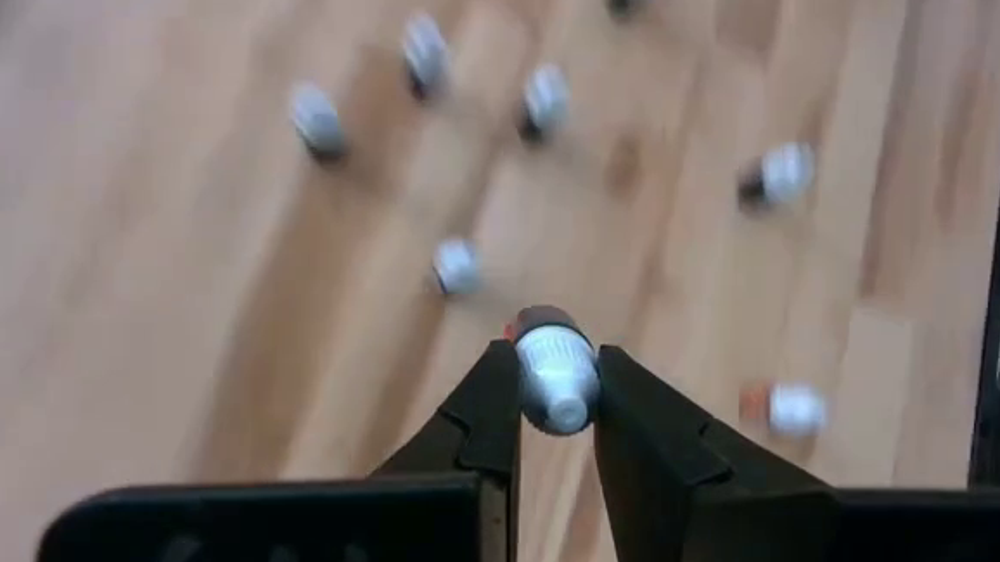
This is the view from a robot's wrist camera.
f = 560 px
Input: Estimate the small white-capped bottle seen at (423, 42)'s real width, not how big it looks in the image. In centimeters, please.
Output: Approximately 2.1 cm.
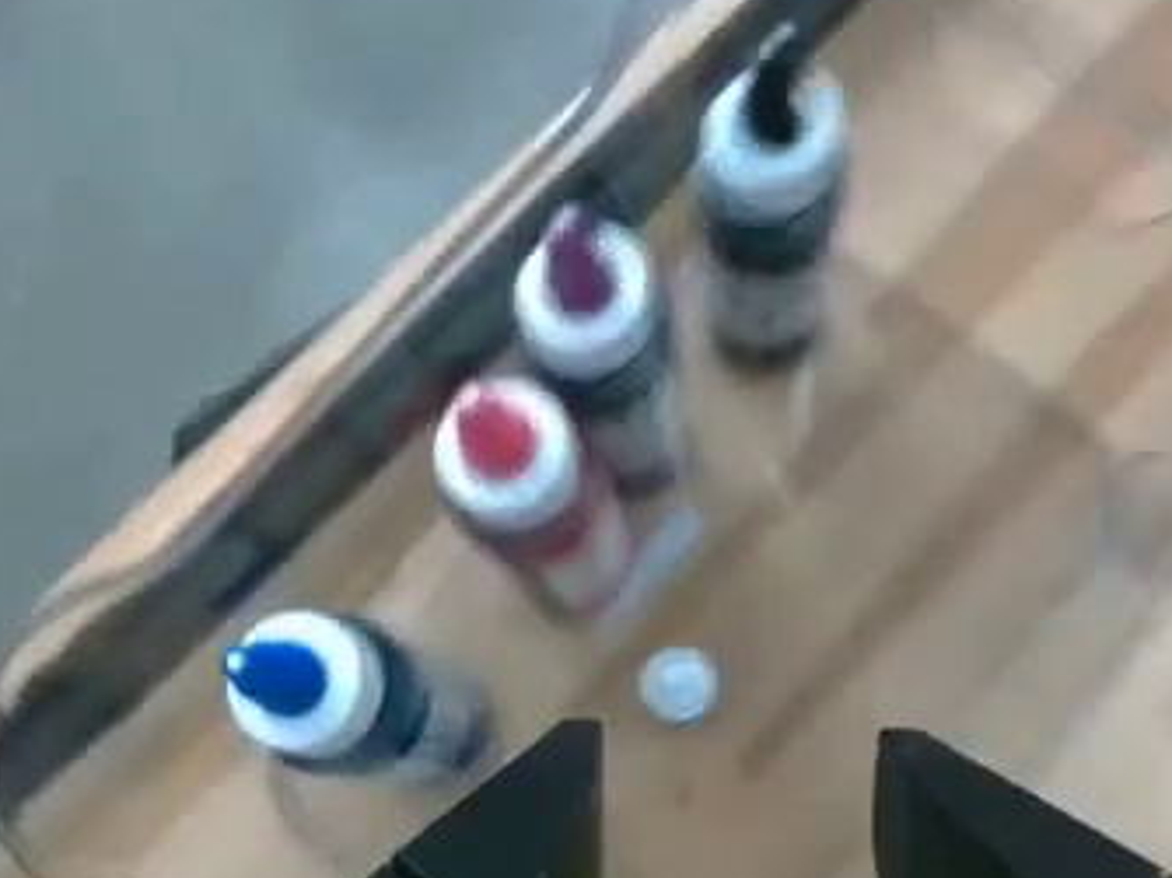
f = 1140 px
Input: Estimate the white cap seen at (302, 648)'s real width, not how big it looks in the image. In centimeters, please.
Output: Approximately 3.1 cm.
